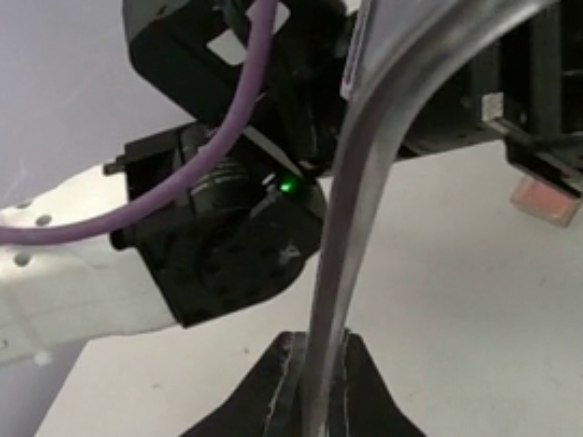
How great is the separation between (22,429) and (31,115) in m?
0.333

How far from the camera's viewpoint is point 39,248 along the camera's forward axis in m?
0.344

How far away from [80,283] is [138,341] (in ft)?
1.620

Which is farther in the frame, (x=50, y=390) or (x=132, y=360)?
(x=50, y=390)

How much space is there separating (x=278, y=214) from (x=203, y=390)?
41.9 cm

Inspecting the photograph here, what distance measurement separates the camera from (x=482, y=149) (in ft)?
1.992

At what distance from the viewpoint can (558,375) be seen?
1.574ft

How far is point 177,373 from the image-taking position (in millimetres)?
757

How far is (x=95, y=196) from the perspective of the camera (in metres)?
0.353

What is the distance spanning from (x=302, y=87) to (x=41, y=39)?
1.930 ft

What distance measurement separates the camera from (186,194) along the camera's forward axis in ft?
1.075

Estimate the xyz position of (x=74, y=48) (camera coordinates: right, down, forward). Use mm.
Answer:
(-212, -166, 855)

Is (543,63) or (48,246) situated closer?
(543,63)

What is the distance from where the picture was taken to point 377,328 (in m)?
0.603

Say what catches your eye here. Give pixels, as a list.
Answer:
- lid (379, 93)

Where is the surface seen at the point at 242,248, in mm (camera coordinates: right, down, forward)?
(-19, 12, 339)

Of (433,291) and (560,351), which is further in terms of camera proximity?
(433,291)

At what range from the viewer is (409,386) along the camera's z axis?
0.558m
